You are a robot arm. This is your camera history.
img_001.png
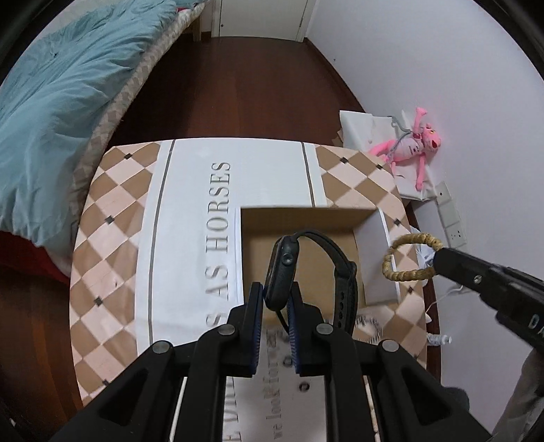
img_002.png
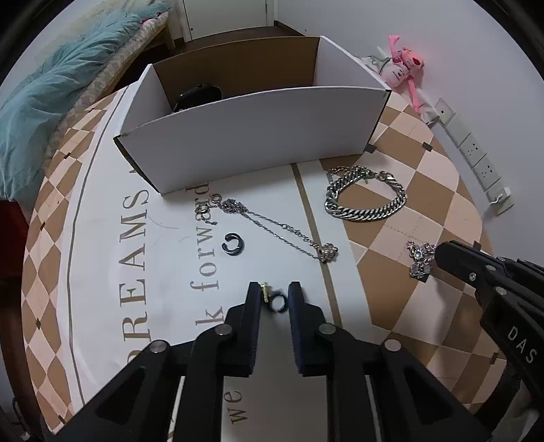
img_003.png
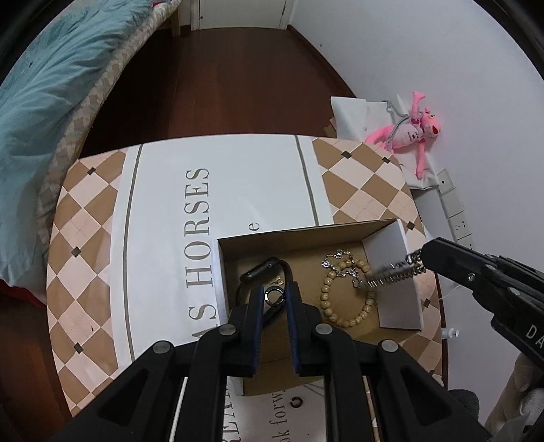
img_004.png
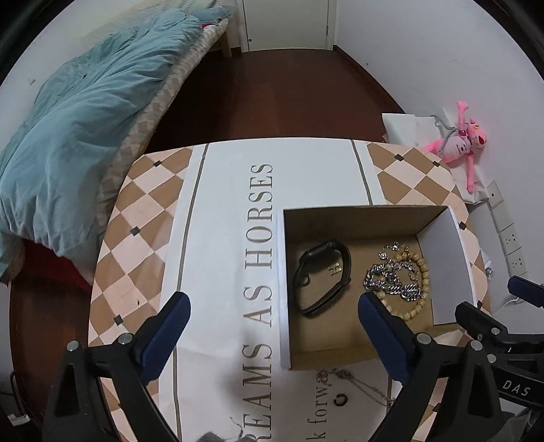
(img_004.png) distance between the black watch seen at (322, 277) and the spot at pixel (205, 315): 12.7 centimetres.
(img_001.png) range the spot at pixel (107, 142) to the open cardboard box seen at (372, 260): 58.9 centimetres.
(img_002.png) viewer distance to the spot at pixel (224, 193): 16.0 centimetres.
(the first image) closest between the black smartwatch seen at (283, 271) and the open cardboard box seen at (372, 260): The black smartwatch.
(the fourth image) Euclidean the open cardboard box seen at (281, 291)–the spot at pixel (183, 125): 121.4 centimetres.
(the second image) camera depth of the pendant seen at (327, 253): 13.9 centimetres.
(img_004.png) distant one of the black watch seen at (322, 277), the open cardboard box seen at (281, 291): The black watch.
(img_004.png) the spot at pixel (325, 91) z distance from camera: 118.9 centimetres.
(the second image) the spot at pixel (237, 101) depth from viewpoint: 10.4 centimetres.
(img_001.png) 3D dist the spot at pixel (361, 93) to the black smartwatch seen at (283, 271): 142.2 centimetres.
